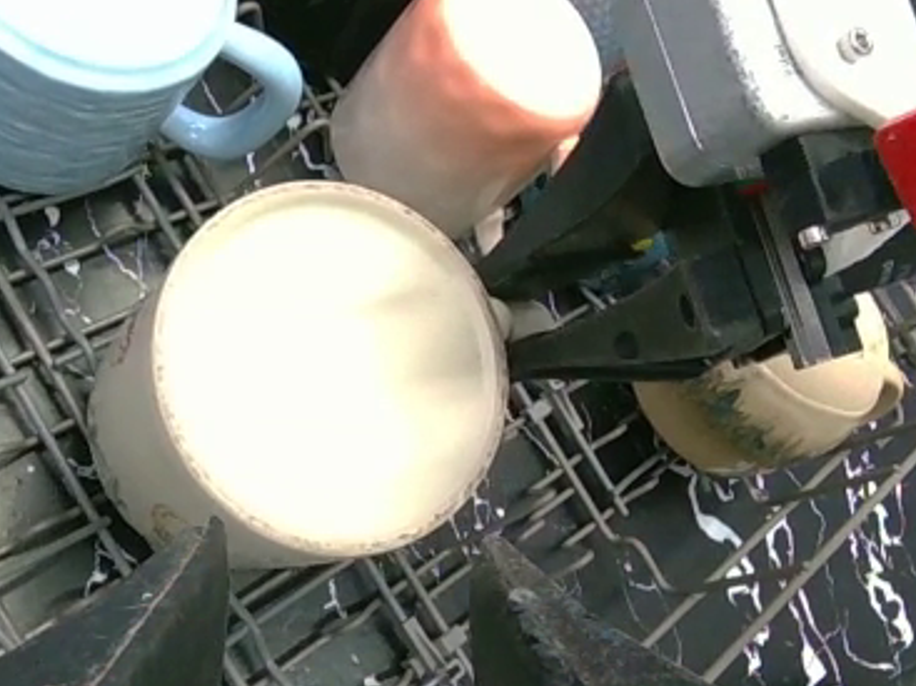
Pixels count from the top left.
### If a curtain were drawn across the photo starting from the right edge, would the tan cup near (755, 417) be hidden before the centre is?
Yes.

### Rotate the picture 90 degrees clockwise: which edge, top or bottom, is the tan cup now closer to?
Bottom.

